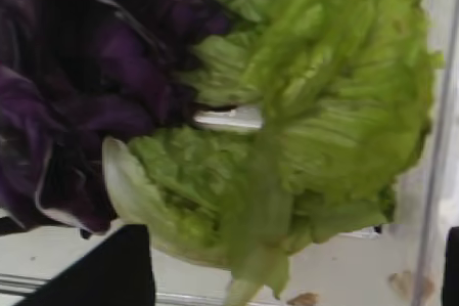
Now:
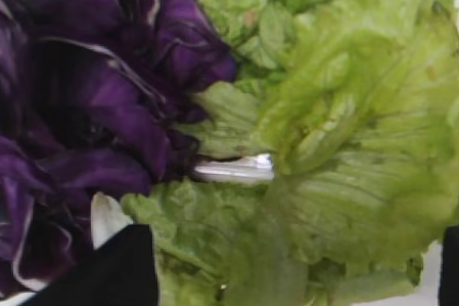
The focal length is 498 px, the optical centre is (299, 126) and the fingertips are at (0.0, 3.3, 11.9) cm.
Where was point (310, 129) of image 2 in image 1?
[294, 78]
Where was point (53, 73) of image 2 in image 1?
[68, 23]
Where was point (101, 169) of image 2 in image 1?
[110, 112]
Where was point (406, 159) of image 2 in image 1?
[377, 104]
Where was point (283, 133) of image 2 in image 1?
[268, 79]
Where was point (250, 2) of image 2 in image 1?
out of view
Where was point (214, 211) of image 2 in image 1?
[211, 154]
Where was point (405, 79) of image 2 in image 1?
[374, 30]
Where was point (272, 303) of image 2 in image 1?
[260, 224]
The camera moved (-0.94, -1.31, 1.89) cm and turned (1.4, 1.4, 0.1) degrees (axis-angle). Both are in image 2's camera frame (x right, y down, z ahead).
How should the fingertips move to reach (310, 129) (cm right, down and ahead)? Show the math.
In image 1: (294, 78)
Lens distortion: small
With the camera's turn undone = (294, 78) rotated by (-1.4, -1.4, -0.1) degrees = (282, 90)
Parallax in y = 90 - 129 = -39 px
Pixels from centre = 90 - 126 = -36 px
Depth = (focal length · move down - pixels from centre · move ahead) / parallax = (498 · (-1.31) - (-36) · 1.89) / (-39) = (-652.38 - (-68.04)) / (-39) = -584.34 / (-39) = 15.0 cm
Right of the camera = (x - centre x) · depth / focal length = (310 - 299) · 15.0 / 498 = 0.3 cm
Down from the camera = (y - centre y) · depth / focal length = (129 - 126) · 15.0 / 498 = 0.1 cm
From the fingertips = (right, down, depth) - fingertips = (0.3, 0.1, 15.0) - (0.0, 3.3, 11.9) = (0.3, -3.2, 3.1) cm
Would the fingertips close on that exact spot? no
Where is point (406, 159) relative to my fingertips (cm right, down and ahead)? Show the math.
In image 1: (377, 104)
Lens distortion: small
With the camera's turn undone = (377, 104) rotated by (-1.4, -1.4, -0.1) degrees = (364, 116)
Parallax in y = 116 - 159 = -43 px
Pixels from centre = 116 - 126 = -10 px
Depth = (focal length · move down - pixels from centre · move ahead) / parallax = (498 · (-1.31) - (-10) · 1.89) / (-43) = (-652.38 - (-18.9)) / (-43) = -633.48 / (-43) = 14.7 cm
Right of the camera = (x - centre x) · depth / focal length = (406 - 299) · 14.7 / 498 = 3.2 cm
Down from the camera = (y - centre y) · depth / focal length = (159 - 126) · 14.7 / 498 = 1.0 cm
From the fingertips = (right, down, depth) - fingertips = (3.2, 1.0, 14.7) - (0.0, 3.3, 11.9) = (3.2, -2.3, 2.8) cm
Would the fingertips close on that exact spot? no
